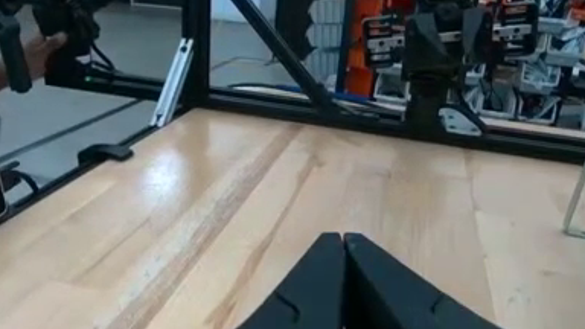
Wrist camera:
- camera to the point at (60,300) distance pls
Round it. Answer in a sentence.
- The camera is separated from the point at (60,300) by 35 centimetres.
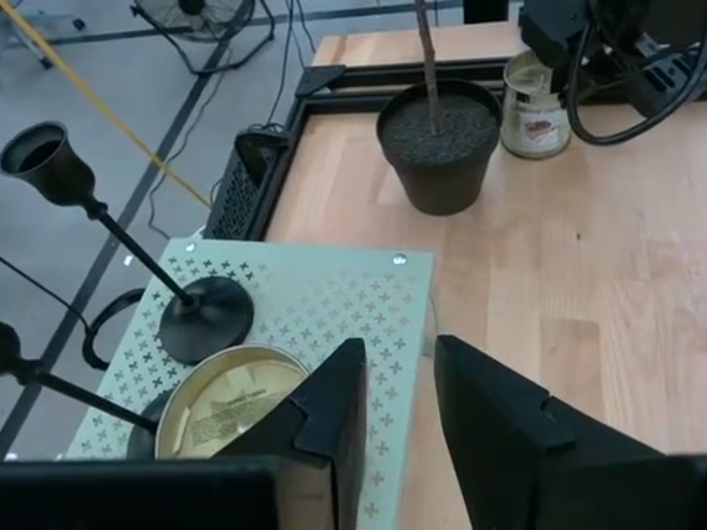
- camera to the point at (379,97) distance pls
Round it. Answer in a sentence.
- The camera is separated from the point at (379,97) by 62 centimetres.
